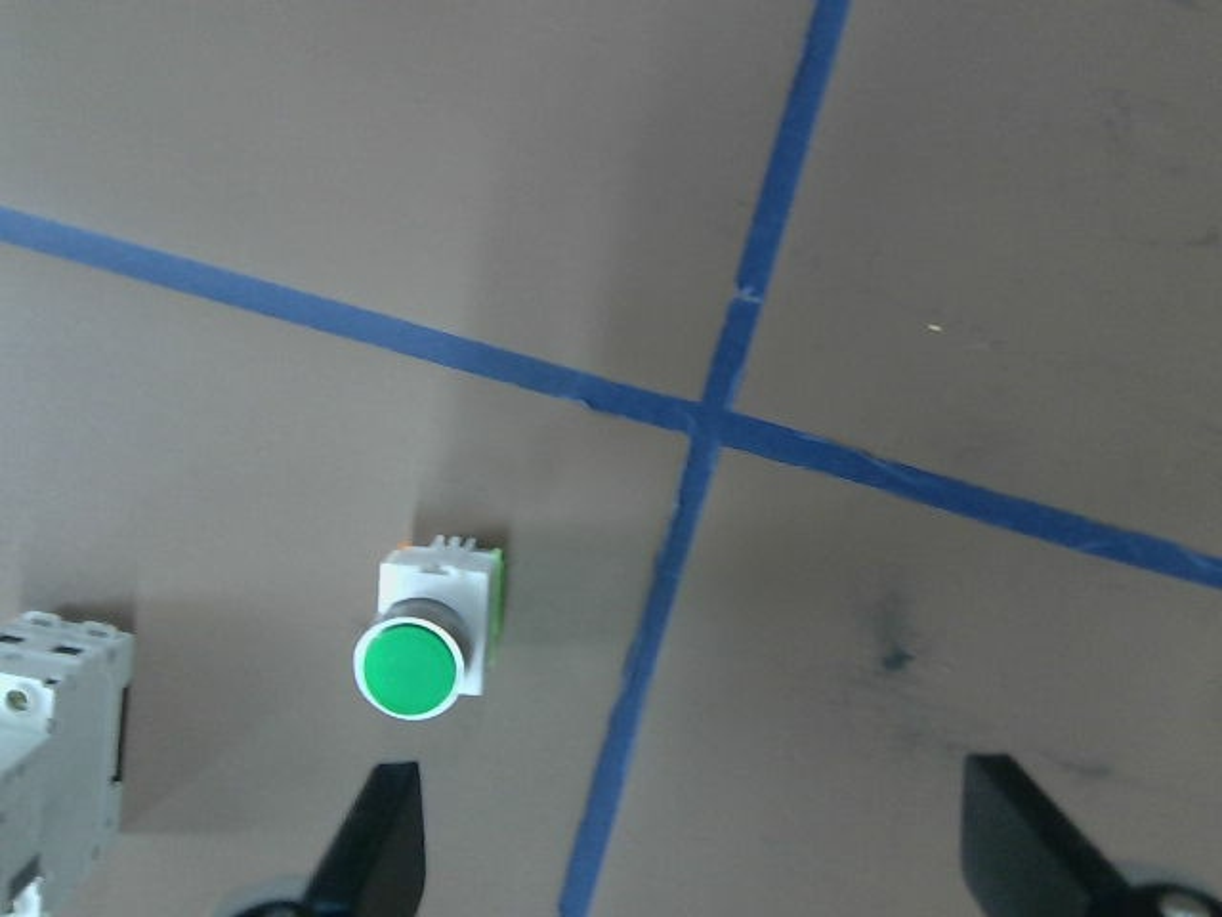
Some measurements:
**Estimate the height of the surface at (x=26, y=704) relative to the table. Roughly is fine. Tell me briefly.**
Measured up from the table, the surface at (x=26, y=704) is at 5 cm.

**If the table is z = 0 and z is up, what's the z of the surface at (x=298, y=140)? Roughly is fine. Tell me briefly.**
Measured up from the table, the surface at (x=298, y=140) is at 0 cm.

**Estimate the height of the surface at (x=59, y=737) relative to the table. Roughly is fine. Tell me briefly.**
The surface at (x=59, y=737) is 4 cm above the table.

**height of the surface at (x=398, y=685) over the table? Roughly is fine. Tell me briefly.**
Relative to the table, the height of the surface at (x=398, y=685) is 6 cm.

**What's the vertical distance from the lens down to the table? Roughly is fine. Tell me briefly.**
The lens's height over the table is 27 cm.

